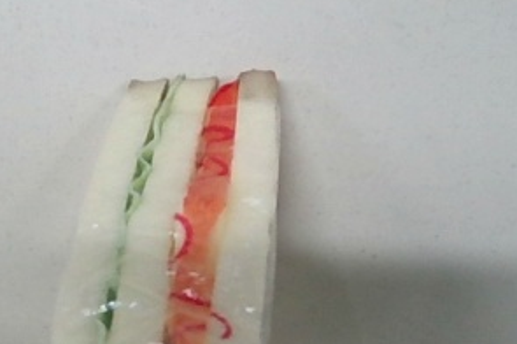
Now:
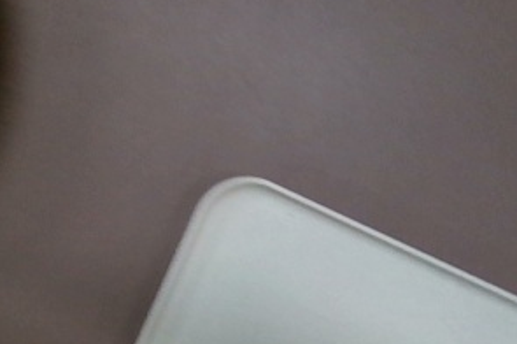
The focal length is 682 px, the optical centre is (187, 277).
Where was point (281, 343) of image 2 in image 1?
out of view
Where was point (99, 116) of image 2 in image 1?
out of view
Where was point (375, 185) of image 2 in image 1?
out of view
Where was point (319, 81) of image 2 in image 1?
out of view
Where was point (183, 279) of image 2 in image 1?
out of view
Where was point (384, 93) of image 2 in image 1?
out of view
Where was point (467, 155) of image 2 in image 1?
out of view
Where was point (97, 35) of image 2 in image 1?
out of view
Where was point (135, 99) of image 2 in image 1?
out of view
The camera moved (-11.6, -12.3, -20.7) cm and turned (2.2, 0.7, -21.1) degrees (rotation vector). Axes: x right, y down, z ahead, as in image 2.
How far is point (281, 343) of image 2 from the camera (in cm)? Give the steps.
Match in image 1: out of view, so can't triangulate
Estimated depth ≈ 42.6 cm
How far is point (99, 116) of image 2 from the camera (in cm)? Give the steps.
Match in image 1: out of view, so can't triangulate
Estimated depth ≈ 42.4 cm
